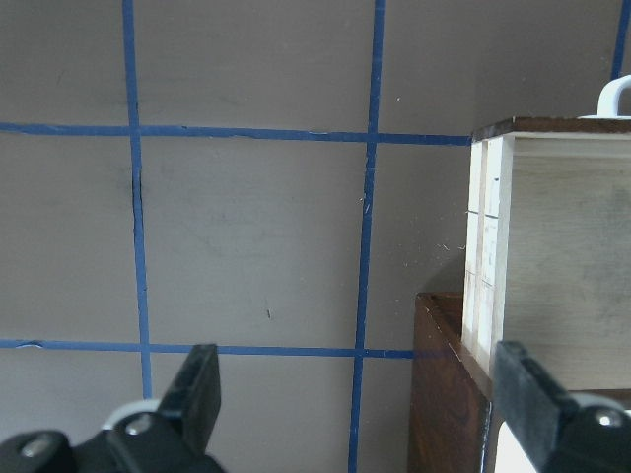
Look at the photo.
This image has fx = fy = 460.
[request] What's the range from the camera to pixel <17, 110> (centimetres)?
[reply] Approximately 45.0 centimetres.
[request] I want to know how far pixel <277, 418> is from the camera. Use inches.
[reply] Approximately 20.6 inches.
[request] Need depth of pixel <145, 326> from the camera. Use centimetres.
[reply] Approximately 49.9 centimetres.
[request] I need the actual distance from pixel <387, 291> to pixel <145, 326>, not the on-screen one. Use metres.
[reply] Approximately 0.265 metres.
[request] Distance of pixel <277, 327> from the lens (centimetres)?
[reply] Approximately 50.1 centimetres.
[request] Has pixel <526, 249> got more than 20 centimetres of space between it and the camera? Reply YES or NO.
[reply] YES.
